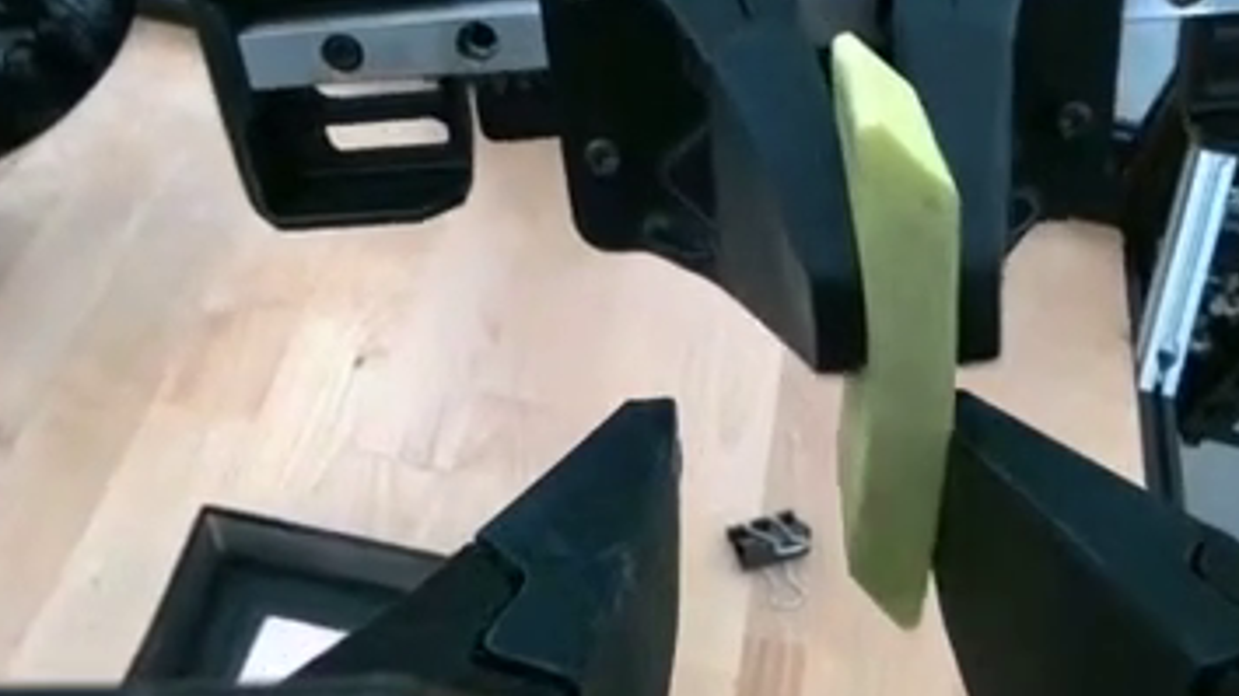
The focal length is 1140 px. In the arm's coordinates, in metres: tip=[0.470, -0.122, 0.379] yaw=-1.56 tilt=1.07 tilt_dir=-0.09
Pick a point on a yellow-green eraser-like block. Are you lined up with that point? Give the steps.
Yellow-green eraser-like block: pixel (897, 410)
Going straight down, the gripper lands at: (789, 430)
Offset right in the image ~ 0.006 m
Offset up in the image ~ -0.005 m
Image right, in the arm's axes = (cos(yaw), sin(yaw)) = (cos(-1.56), sin(-1.56)) = (0.011, -1.000)
Image up, in the arm's axes = (-sin(yaw), cos(yaw)) = (1.000, 0.011)
Move = offset right * image right + offset up * image up = 0.006 * (0.011, -1.000) + (-0.005) * (1.000, 0.011) = (-0.005, -0.006) m
Target = tip + move = (0.470, -0.122) + (-0.005, -0.006) = (0.465, -0.128) m
Distance to move = sqrt((-0.005)**2 + (-0.006)**2) = 0.008 m
Lined up (within 0.02 m)? 0.008 < 0.02, so yes
